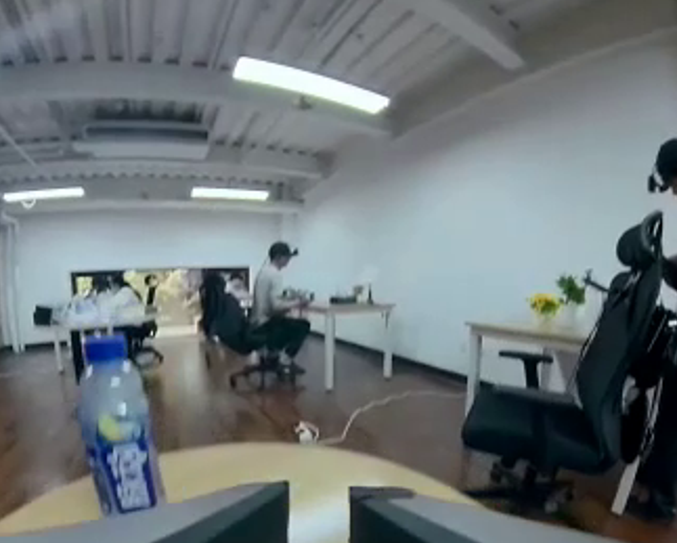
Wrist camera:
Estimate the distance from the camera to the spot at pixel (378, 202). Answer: Around 3.90 m.
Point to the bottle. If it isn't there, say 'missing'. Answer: (118, 428)
